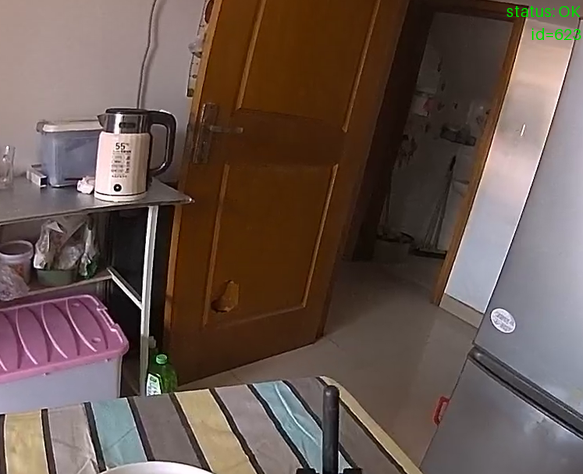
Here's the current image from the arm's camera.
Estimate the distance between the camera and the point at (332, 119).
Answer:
1.78 meters
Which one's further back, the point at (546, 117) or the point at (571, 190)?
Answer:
the point at (546, 117)
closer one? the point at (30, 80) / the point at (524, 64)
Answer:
the point at (30, 80)
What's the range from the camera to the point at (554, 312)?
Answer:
0.87 meters
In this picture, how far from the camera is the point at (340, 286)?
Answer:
3.04 meters
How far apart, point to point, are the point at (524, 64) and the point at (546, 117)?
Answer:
0.37 meters
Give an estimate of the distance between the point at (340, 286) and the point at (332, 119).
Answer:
1.49 meters
